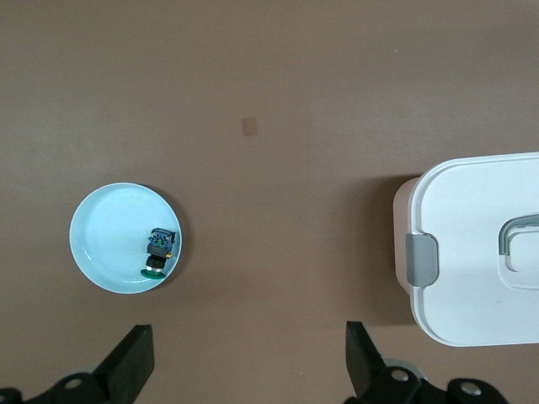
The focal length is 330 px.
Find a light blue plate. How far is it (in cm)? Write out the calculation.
Position in the image: (114, 219)
Opposite edges: (70, 238), (181, 238)
Size in pixels = 181 - 70 = 111 px
Physical size ≈ 18.1 cm
Depth = focal length · physical size / size in pixels = 330 · 18.1 / 111 = 53.8 cm
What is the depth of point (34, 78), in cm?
52.9
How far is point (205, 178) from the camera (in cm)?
54.0
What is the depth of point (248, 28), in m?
0.520
